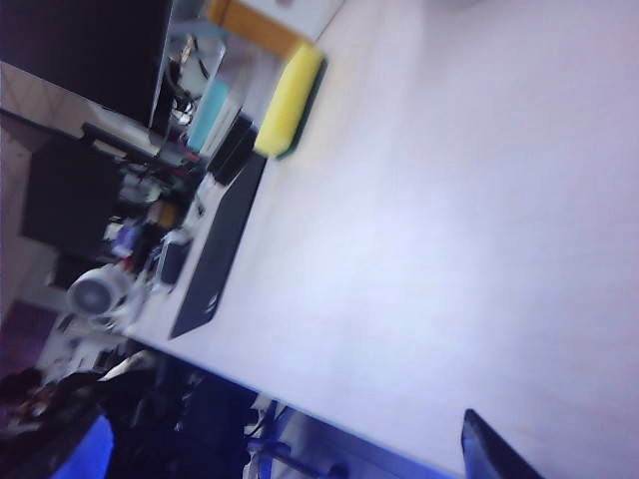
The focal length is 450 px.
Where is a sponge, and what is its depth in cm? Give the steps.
Location: (287, 107)
Opposite edges: (268, 156), (310, 46)
Size in pixels = √((310 - 268)² + (156 - 46)²) = 118 px
Real size ≈ 11.9 cm
Distance from the camera = focal length · real size / size in pixels = 450 · 11.9 / 118 = 45.4 cm
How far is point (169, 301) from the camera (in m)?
1.032
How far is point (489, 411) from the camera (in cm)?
12.1
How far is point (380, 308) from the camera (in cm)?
19.0
